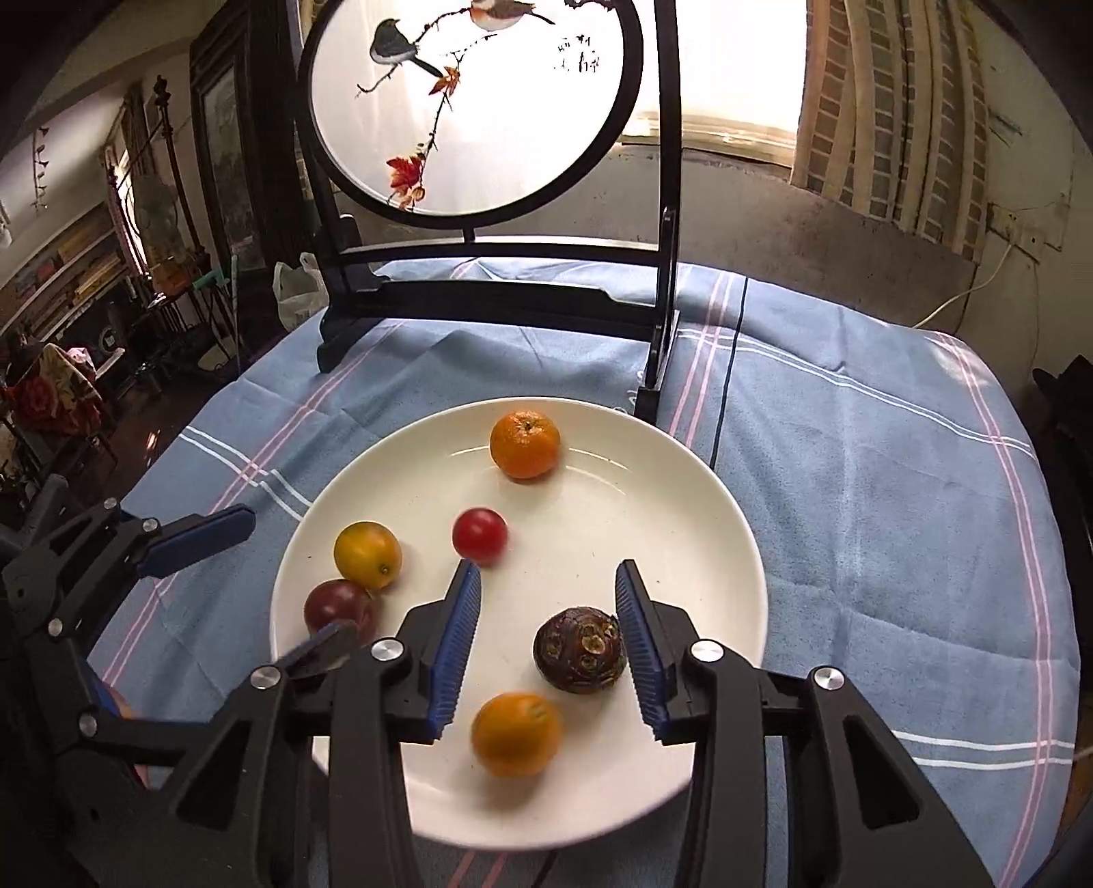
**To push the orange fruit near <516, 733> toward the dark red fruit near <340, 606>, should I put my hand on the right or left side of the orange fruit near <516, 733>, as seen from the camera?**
right

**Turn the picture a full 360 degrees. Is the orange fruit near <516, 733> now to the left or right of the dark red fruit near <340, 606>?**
right

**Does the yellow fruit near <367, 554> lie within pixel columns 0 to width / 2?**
yes

